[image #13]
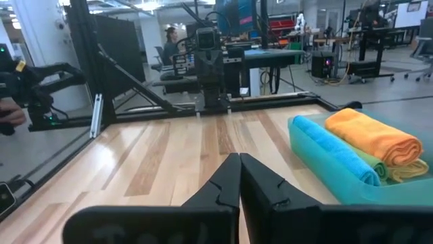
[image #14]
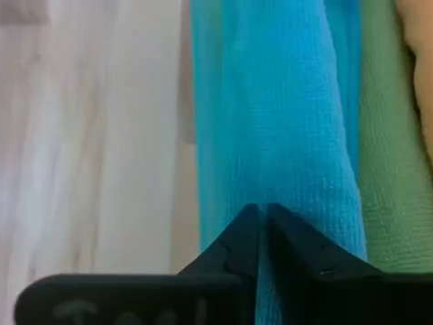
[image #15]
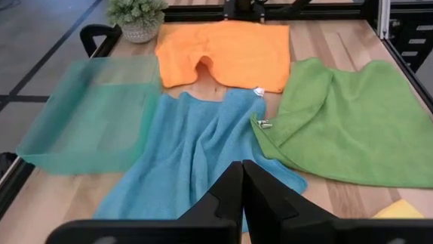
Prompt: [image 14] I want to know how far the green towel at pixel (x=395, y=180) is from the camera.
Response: 12.4 cm

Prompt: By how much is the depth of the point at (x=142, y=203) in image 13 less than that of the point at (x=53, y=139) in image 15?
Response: 9.0 cm

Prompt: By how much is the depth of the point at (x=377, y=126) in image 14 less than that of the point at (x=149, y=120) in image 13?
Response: 64.7 cm

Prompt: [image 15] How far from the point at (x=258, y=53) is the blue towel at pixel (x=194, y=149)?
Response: 32.0 cm

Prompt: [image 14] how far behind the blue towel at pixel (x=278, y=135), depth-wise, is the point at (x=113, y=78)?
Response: 7.6 cm

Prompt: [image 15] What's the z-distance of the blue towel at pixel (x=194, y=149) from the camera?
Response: 42.2 cm

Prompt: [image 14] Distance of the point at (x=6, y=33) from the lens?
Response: 21.3 cm

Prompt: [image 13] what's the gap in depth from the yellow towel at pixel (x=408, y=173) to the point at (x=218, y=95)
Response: 39.1 cm

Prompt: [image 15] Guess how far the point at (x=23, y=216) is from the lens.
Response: 36.0 cm

